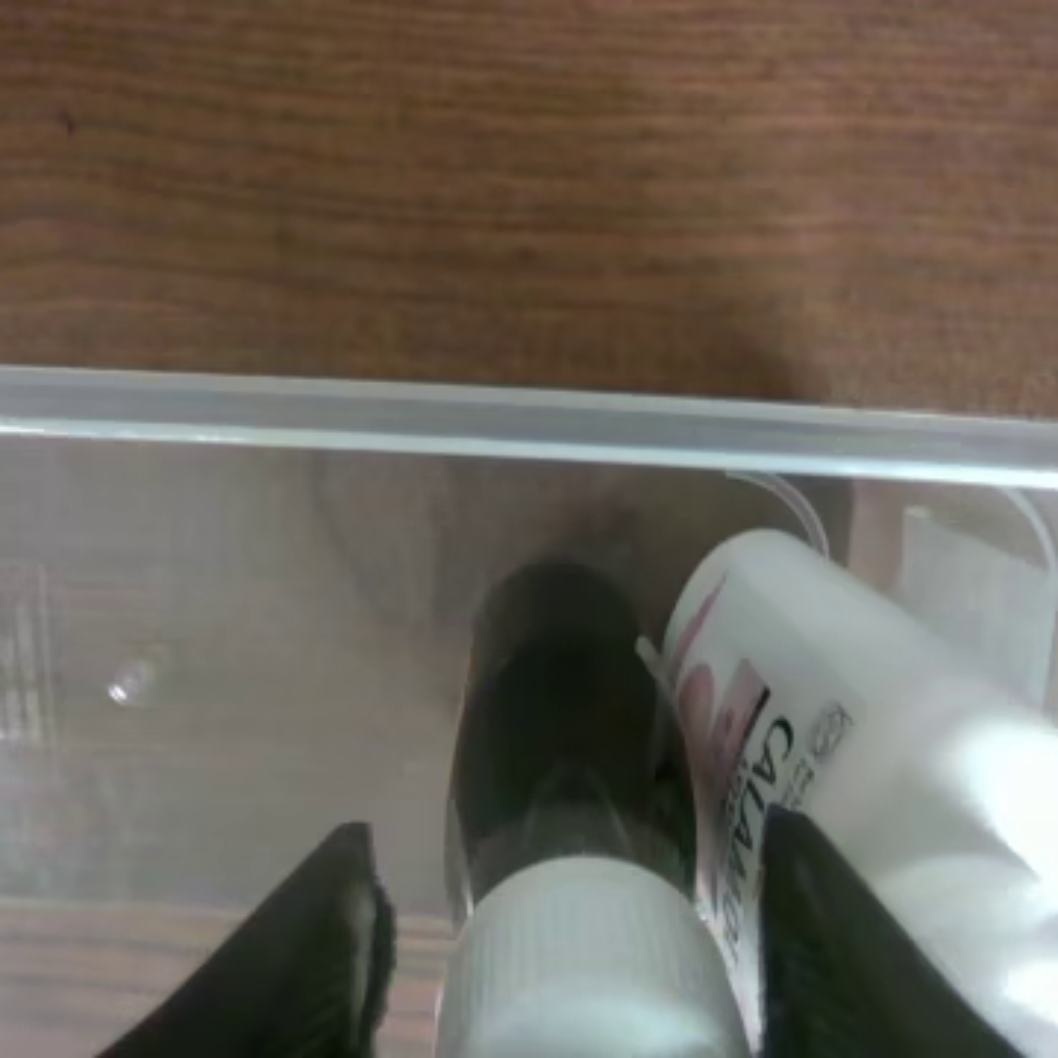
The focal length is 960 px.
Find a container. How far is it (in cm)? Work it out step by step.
Position in the image: (30, 612)
Endpoints: (417, 911), (472, 388)
Size in pixels = √((472 - 417)² + (911 - 388)²) = 526 px
Real size ≈ 11.7 cm
Depth = focal length × real size / size in pixels = 960 × 11.7 / 526 = 21.4 cm
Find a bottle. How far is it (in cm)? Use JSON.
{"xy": [586, 974], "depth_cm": 7.9}
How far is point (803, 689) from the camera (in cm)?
11.9
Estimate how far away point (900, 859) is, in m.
0.097
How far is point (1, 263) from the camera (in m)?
0.186
